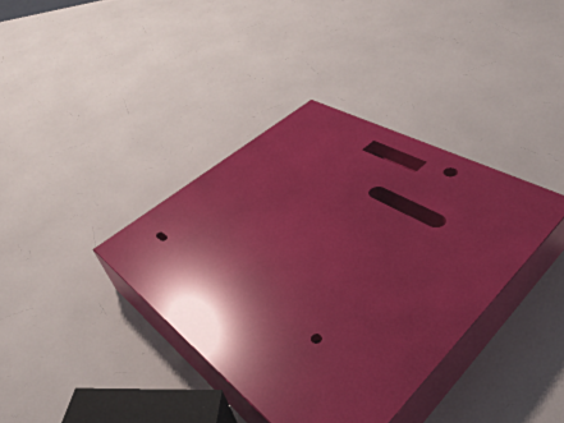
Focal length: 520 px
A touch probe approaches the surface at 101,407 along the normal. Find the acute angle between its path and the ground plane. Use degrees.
About 90°

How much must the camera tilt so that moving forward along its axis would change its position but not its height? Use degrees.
About 42°

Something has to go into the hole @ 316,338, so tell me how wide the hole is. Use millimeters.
About 5 mm

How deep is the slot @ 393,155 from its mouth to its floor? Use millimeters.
About 10 mm

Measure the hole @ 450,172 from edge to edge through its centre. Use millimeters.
About 8 mm

